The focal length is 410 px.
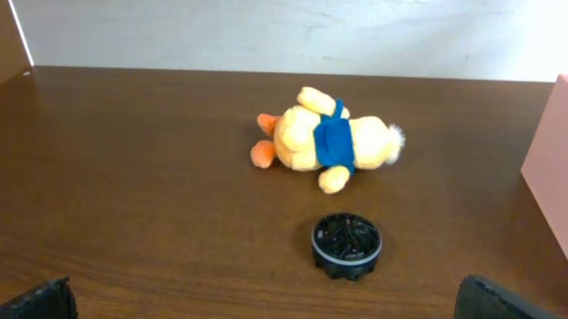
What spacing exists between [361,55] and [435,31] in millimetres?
101

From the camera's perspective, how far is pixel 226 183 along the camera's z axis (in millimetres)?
397

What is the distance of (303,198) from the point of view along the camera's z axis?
14.88 inches

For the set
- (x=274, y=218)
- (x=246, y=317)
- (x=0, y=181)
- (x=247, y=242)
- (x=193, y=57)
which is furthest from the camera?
(x=193, y=57)

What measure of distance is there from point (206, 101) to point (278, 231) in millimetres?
266

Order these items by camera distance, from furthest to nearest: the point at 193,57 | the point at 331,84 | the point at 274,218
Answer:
the point at 193,57
the point at 331,84
the point at 274,218

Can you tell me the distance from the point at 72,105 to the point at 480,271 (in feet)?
1.72

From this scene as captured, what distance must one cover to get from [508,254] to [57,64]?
698 millimetres

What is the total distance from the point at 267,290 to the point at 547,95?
468 mm

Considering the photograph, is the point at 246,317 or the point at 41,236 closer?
the point at 246,317

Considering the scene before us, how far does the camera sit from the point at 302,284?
0.977 ft

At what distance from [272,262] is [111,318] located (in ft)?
0.40

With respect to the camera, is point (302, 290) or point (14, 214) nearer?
point (302, 290)

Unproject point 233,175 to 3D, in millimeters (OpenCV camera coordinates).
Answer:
(-51, 16, 409)

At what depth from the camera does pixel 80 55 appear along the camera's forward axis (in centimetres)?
65.1

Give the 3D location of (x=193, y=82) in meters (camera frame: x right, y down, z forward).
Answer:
(-0.135, -0.114, 0.597)

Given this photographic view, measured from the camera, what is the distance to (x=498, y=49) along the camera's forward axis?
55.5 centimetres

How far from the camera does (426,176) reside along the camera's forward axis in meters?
0.40

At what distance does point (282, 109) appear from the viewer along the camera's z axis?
51.9 centimetres

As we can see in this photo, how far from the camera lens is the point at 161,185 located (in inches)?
15.63

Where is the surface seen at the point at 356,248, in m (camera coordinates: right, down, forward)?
(0.053, 0.065, 0.299)

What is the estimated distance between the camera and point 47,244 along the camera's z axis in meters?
0.33

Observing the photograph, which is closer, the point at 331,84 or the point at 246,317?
the point at 246,317
